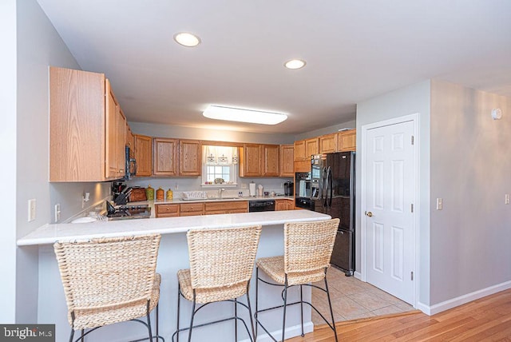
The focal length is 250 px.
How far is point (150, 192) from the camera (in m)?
5.105
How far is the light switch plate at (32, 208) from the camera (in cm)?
144.9
